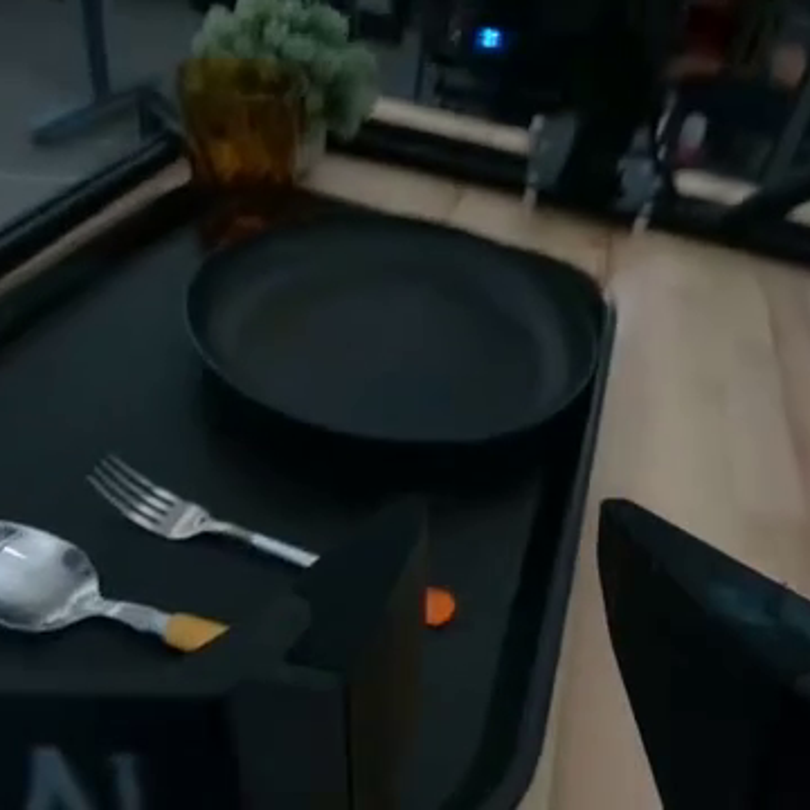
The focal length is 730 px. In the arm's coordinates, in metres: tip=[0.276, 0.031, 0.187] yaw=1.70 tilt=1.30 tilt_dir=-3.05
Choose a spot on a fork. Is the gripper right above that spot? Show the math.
Fork: pixel (156, 509)
Where the gripper would land: below the picture
Gap right in the picture ≈ -0.131 m
Gap up in the picture ≈ 0.180 m
Picture right, in the arm's axes = (cos(yaw), sin(yaw)) = (cos(1.70), sin(1.70)) = (-0.129, 0.992)
Picture up, in the arm's axes = (-sin(yaw), cos(yaw)) = (-0.992, -0.129)
Move = gap right × picture right + gap up × picture up = -0.131 × (-0.129, 0.992) + 0.180 × (-0.992, -0.129) = (-0.162, -0.153) m
New position = tip + move = (0.276, 0.031) + (-0.162, -0.153) = (0.114, -0.122) m
Distance to move = √((-0.162)² + (-0.153)²) = 0.223 m
Lined up (within 0.02 m)? 0.223 ≥ 0.02, so no
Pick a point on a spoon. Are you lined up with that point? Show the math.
Spoon: pixel (16, 572)
Where the gripper would land: below the picture
Gap right in the picture ≈ -0.167 m
Gap up in the picture ≈ 0.125 m
Picture right, in the arm's axes = (cos(yaw), sin(yaw)) = (cos(1.70), sin(1.70)) = (-0.129, 0.992)
Picture up, in the arm's axes = (-sin(yaw), cos(yaw)) = (-0.992, -0.129)
Move = gap right × picture right + gap up × picture up = -0.167 × (-0.129, 0.992) + 0.125 × (-0.992, -0.129) = (-0.102, -0.182) m
New position = tip + move = (0.276, 0.031) + (-0.102, -0.182) = (0.174, -0.151) m
Distance to move = √((-0.102)² + (-0.182)²) = 0.209 m
Lined up (within 0.02 m)? 0.209 ≥ 0.02, so no
